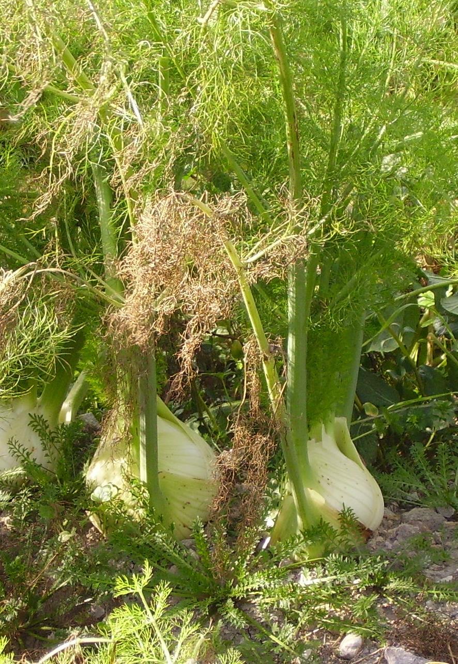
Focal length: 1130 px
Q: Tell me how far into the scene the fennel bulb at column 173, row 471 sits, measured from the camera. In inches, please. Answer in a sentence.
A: The fennel bulb at column 173, row 471 appears at a camera distance of 37.7 inches.
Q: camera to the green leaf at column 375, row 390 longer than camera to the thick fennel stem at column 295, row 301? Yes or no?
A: yes
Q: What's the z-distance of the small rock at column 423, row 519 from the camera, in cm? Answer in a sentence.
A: Seen from the camera, the small rock at column 423, row 519 lies at a depth of 99.1 centimeters.
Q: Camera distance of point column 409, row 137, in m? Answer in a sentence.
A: The depth of point column 409, row 137 is 0.866 meters.
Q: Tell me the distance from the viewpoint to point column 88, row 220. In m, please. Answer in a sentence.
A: Point column 88, row 220 has a depth from the camera of 0.995 meters.
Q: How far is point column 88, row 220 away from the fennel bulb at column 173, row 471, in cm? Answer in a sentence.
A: Measured point to point, point column 88, row 220 and the fennel bulb at column 173, row 471 are 23.3 centimeters apart.
